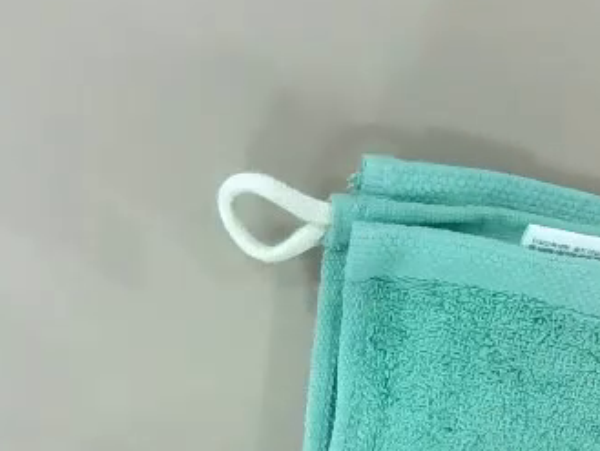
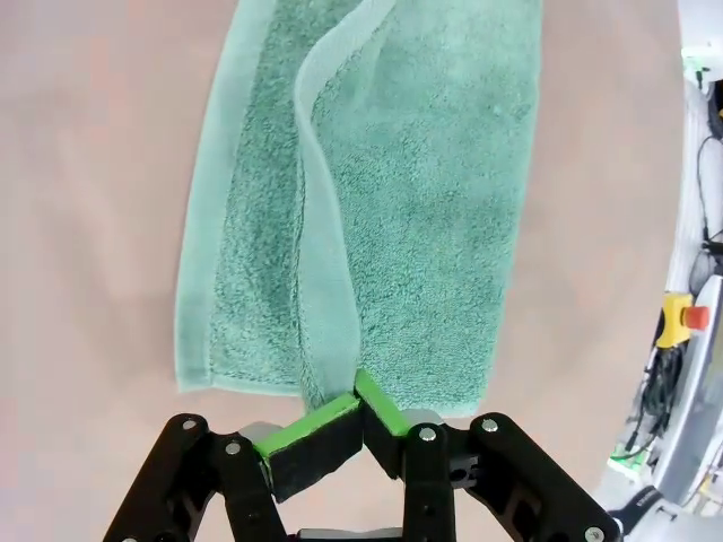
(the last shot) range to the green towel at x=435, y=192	21.2 centimeters
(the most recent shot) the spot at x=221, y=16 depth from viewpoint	15.8 centimeters
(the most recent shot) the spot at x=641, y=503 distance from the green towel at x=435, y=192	55.8 centimeters
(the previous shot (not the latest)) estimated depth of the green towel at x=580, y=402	17.7 centimeters
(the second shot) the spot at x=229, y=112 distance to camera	16.8 centimeters
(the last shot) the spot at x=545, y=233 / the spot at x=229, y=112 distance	20.1 centimeters
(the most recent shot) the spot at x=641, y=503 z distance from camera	42.4 centimeters
